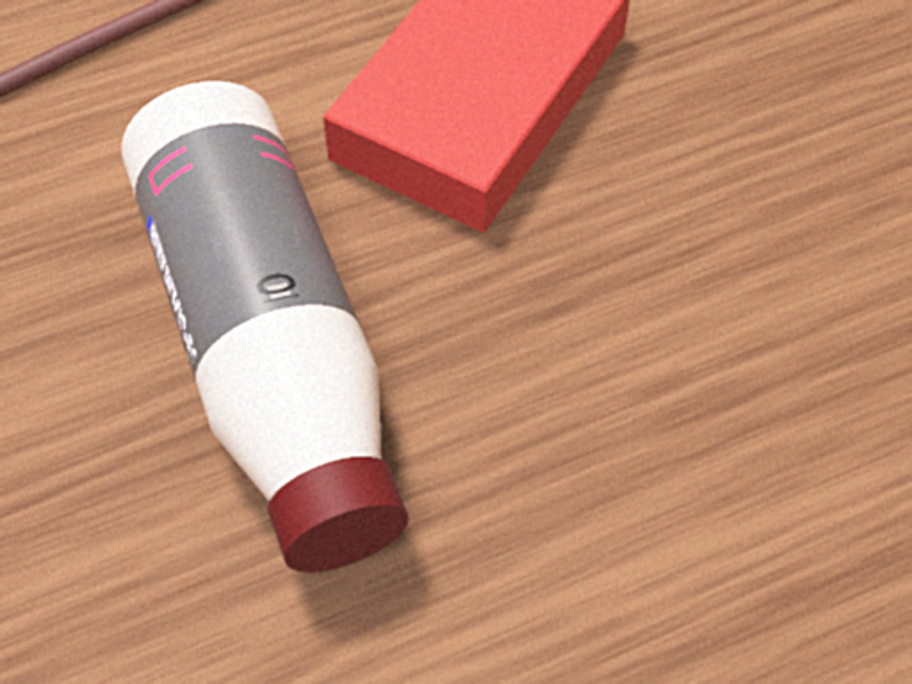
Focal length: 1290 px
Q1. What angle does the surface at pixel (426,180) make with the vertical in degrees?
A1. around 0°

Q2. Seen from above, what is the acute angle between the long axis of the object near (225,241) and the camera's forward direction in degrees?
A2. around 21°

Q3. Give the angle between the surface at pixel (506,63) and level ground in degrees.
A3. around 0°

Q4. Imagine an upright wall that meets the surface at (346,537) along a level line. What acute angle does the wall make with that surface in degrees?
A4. around 0°

